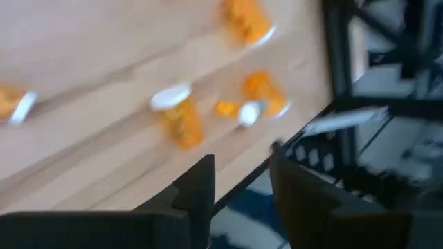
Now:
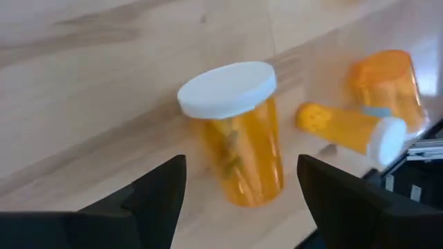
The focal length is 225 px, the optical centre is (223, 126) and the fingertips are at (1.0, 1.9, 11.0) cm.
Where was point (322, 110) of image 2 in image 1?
[227, 103]
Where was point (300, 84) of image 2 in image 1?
[213, 92]
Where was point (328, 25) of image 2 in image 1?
[225, 61]
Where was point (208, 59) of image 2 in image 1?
[163, 85]
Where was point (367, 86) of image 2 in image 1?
[254, 88]
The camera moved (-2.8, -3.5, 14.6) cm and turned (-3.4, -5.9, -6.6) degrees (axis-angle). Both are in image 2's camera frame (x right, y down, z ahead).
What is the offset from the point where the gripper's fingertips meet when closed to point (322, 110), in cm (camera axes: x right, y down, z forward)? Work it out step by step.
Same point in image 1: (227, 103)
Lens distortion: small
Without the rotation = (227, 103) rotated by (3.4, 5.9, 6.6) degrees = (254, 91)
Parallax in x = 254 - 322 = -68 px
Pixels from centre = 254 - 223 = 31 px
Depth = (focal length · move right - pixels from centre · move ahead) / parallax = (225 · (-2.8) - 31 · 14.6) / (-68) = (-630 - 452.6) / (-68) = -1082.6 / (-68) = 15.9 cm
Right of the camera = (x - centre x) · depth / focal length = (322 - 223) · 15.9 / 225 = 7.0 cm
Down from the camera = (y - centre y) · depth / focal length = (110 - 126) · 15.9 / 225 = -1.1 cm
Offset = (right, down, depth) - fingertips = (7.0, -1.1, 15.9) - (1.0, 1.9, 11.0) = (6.0, -3.0, 4.9) cm
Between the fingers? no
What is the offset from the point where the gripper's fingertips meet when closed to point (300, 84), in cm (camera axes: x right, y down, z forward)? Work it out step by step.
Same point in image 1: (213, 92)
Lens distortion: small
Without the rotation = (213, 92) rotated by (3.4, 5.9, 6.6) degrees = (241, 79)
Parallax in x = 241 - 300 = -59 px
Pixels from centre = 241 - 223 = 18 px
Depth = (focal length · move right - pixels from centre · move ahead) / parallax = (225 · (-2.8) - 18 · 14.6) / (-59) = (-630 - 262.8) / (-59) = -892.8 / (-59) = 15.1 cm
Right of the camera = (x - centre x) · depth / focal length = (300 - 223) · 15.1 / 225 = 5.2 cm
Down from the camera = (y - centre y) · depth / focal length = (84 - 126) · 15.1 / 225 = -2.8 cm
Offset = (right, down, depth) - fingertips = (5.2, -2.8, 15.1) - (1.0, 1.9, 11.0) = (4.2, -4.7, 4.1) cm
Between the fingers? no
